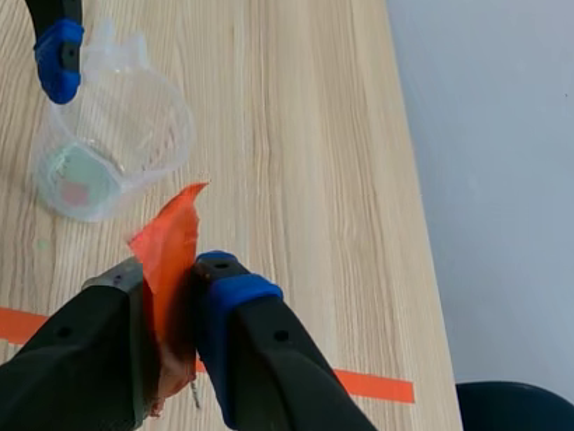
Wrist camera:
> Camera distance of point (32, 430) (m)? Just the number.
0.066
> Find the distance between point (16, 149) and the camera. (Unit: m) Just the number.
0.368
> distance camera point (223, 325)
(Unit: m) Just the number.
0.102
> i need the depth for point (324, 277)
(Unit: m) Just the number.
0.500
